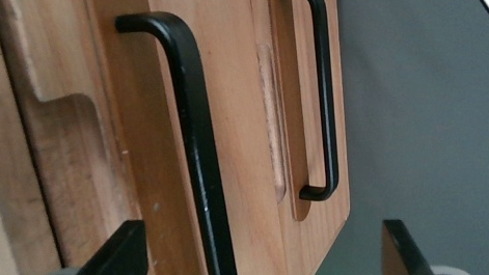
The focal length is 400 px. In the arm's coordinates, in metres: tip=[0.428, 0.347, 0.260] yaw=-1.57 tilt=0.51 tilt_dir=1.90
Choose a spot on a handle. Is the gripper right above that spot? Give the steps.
Handle: at (174, 36)
Spot straight below the gripper: (408, 69)
Error right in the image ~ -0.037 m
Error up in the image ~ 0.072 m
Image right, in the arm's axes = (cos(yaw), sin(yaw)) = (cos(-1.57), sin(-1.57)) = (0.001, -1.000)
Image up, in the arm's axes = (-sin(yaw), cos(yaw)) = (1.000, 0.001)
Move = error right * image right + error up * image up = -0.037 * (0.001, -1.000) + 0.072 * (1.000, 0.001) = (0.072, 0.037) m
Target = tip + move = (0.428, 0.347) + (0.072, 0.037) = (0.500, 0.384) m
Distance to move = sqrt(0.072**2 + 0.037**2) = 0.081 m
Lined up (within 0.02 m)? 0.081 >= 0.02, so no
